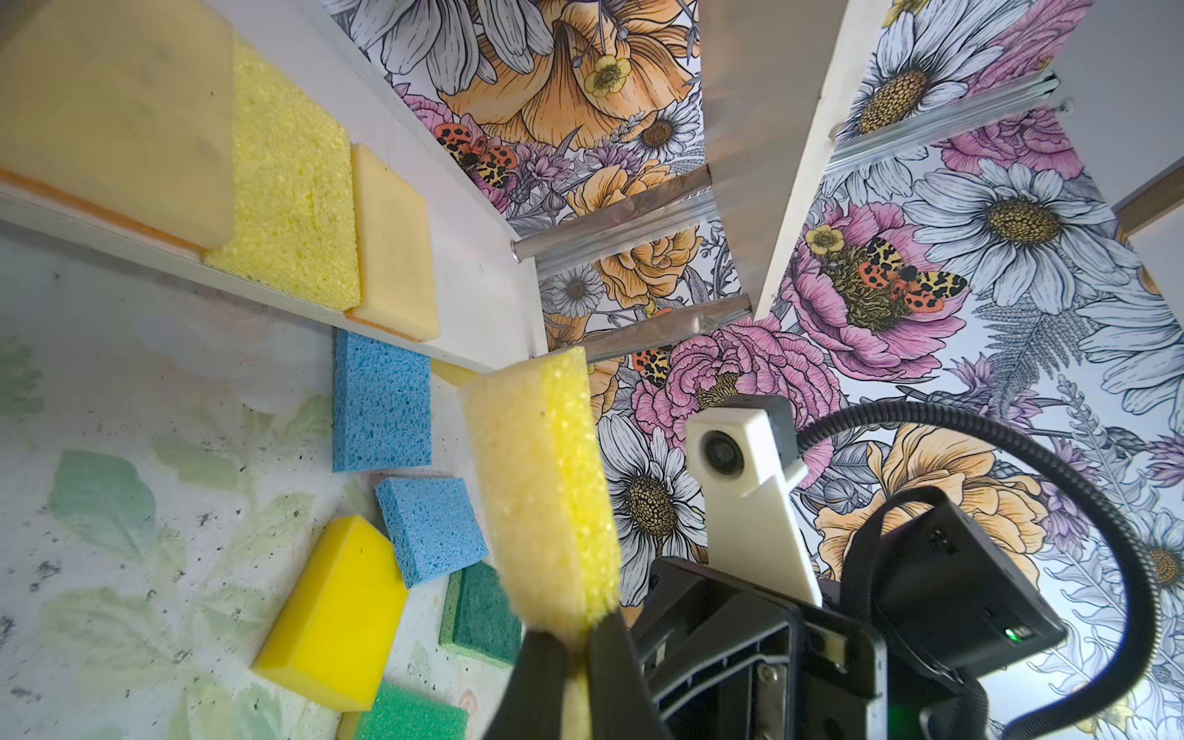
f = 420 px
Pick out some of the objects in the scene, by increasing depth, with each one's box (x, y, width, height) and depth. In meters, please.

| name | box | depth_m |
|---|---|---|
| blue sponge | [333, 329, 99, 143] | 0.325 |
| blue sponge | [376, 477, 112, 111] | 0.339 |
| green sponge | [440, 562, 82, 105] | 0.387 |
| white shelf | [0, 0, 546, 372] | 0.459 |

